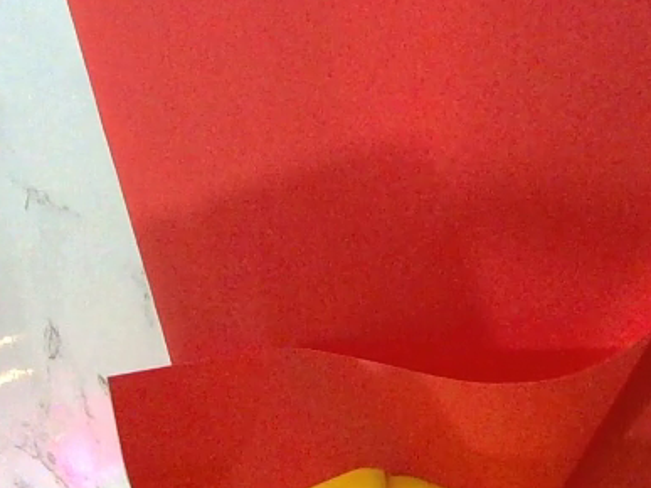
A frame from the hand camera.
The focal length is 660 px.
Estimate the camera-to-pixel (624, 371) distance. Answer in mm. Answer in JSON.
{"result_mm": 61}
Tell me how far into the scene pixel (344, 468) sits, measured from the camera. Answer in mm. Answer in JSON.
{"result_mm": 96}
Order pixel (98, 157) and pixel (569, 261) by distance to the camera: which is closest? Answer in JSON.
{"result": "pixel (569, 261)"}
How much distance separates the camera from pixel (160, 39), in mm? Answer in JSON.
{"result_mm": 108}
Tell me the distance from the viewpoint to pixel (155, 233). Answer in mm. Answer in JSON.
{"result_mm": 123}
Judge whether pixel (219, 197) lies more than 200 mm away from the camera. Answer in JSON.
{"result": false}
